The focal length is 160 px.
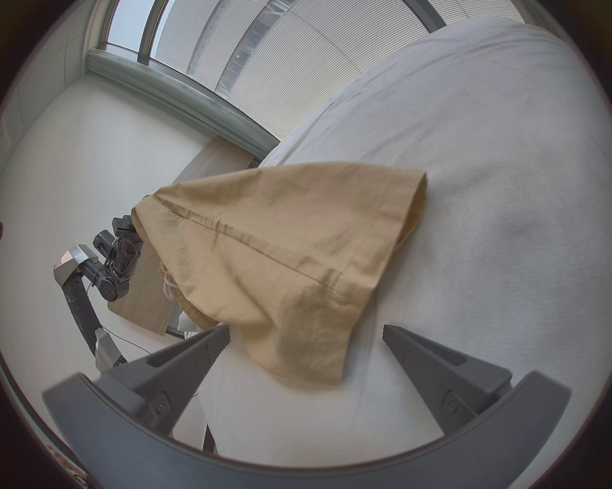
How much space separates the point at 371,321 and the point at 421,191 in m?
0.104

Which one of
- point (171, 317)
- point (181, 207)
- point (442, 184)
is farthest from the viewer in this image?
point (171, 317)

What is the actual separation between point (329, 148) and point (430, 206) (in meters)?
0.280

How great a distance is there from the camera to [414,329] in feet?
0.260

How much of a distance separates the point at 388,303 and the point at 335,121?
48.5cm

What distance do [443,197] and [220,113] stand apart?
147.6cm

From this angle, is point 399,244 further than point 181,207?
No

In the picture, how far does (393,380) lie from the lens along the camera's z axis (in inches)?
2.83

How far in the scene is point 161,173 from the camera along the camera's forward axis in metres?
0.899

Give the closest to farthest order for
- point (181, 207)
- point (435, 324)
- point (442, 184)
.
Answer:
point (435, 324) < point (442, 184) < point (181, 207)

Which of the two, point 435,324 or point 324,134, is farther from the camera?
point 324,134

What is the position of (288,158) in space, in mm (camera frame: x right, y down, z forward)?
(-62, -325, 574)

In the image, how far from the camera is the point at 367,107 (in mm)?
284

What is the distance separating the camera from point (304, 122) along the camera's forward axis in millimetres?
864

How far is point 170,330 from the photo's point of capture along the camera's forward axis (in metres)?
0.733

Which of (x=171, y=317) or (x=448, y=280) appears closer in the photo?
(x=448, y=280)

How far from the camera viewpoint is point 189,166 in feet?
3.212

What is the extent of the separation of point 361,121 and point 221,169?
3.941ft

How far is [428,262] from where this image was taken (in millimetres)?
90

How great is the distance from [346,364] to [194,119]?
1.723 m

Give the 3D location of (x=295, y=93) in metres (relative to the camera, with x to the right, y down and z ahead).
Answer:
(-0.072, -1.067, 0.904)

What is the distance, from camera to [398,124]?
0.174 m

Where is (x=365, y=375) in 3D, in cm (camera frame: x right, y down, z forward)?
(3.9, 8.5, 8.6)
